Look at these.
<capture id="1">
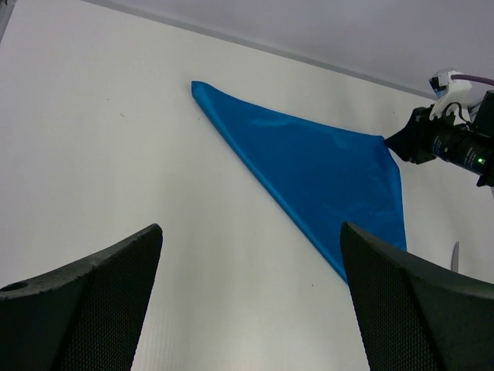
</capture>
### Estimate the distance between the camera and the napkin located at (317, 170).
0.613 meters.

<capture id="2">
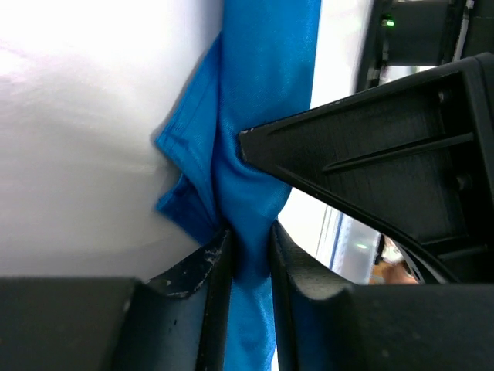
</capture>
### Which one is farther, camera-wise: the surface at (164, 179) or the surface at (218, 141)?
The surface at (218, 141).

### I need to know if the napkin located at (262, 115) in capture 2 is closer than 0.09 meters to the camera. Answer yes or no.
No.

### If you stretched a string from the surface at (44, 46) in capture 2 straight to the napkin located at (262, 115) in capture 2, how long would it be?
0.077 meters.

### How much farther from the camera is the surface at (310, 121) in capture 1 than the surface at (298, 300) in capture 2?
0.581 meters.

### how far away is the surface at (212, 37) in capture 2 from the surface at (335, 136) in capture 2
0.061 meters.

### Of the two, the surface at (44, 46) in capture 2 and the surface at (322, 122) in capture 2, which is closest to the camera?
The surface at (44, 46) in capture 2.

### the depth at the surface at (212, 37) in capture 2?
0.116 meters.

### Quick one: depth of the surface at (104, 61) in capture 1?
0.539 meters.

